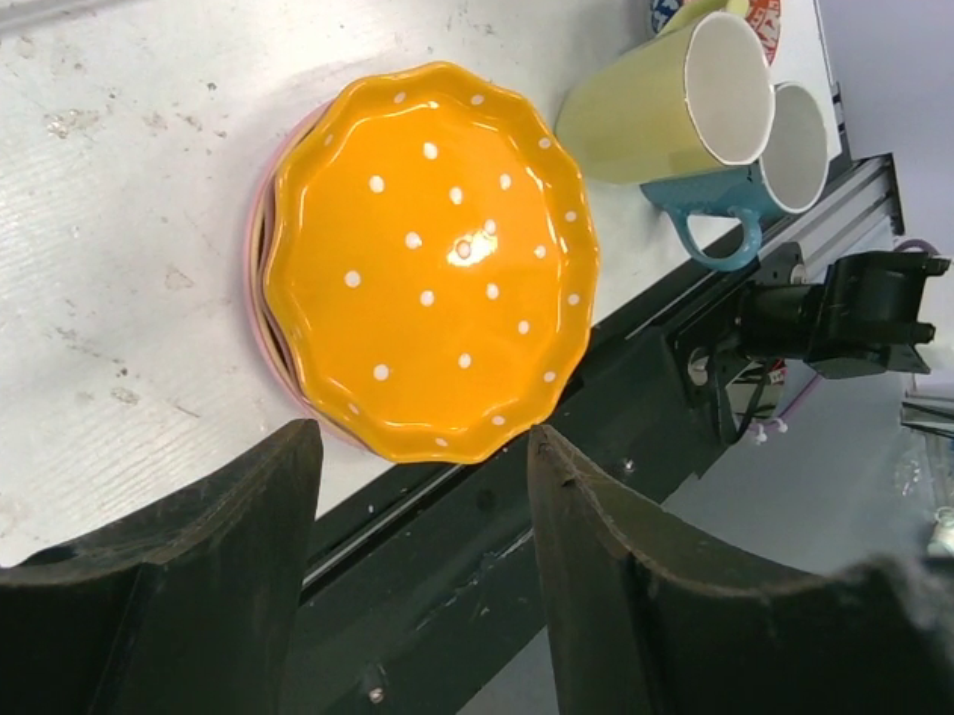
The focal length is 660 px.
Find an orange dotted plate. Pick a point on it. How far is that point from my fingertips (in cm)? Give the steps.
Where the fingertips would meet: pixel (422, 434), depth ~ 14.9 cm
Orange dotted plate: pixel (433, 254), depth ~ 33.2 cm
Ahead = object depth - fingertip depth = 33.2 - 14.9 = 18.3 cm
Right of the fingertips ~ -0.1 cm
Down from the fingertips ~ -7.0 cm
Straight-line distance = sqrt(ahead**2 + right**2 + down**2) = sqrt(18.3**2 + (-0.1)**2 + (-7.0)**2) = 19.6 cm
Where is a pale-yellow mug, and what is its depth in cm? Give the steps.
Position in the image: (669, 117)
Edges: (651, 41), (677, 176)
Apparent span = sqrt((677 - 651)**2 + (176 - 41)**2) = 137 px
Physical span ~ 7.5 cm
Depth = focal length * physical span / apparent span = 660 * 7.5 / 137 = 36.1 cm
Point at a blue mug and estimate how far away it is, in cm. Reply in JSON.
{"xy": [767, 189], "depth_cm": 39.5}
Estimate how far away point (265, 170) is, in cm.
33.1
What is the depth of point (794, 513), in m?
0.64
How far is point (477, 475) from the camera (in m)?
0.42
